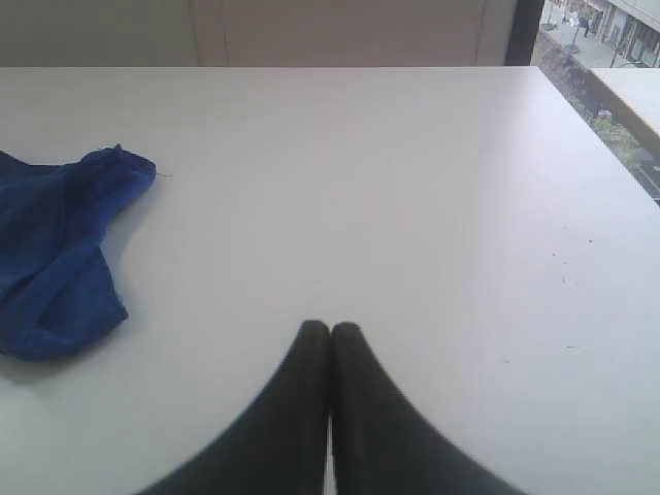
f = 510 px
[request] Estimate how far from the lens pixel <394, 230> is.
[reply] 40.2 cm
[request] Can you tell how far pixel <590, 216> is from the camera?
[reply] 41.6 cm
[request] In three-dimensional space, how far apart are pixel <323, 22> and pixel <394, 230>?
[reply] 48.2 cm
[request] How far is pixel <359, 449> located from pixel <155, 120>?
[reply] 56.1 cm
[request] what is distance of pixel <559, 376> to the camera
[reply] 29.1 cm
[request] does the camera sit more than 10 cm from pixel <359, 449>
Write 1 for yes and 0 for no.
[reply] 0
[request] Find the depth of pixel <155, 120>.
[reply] 57.2 cm
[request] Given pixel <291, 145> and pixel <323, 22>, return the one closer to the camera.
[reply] Pixel <291, 145>
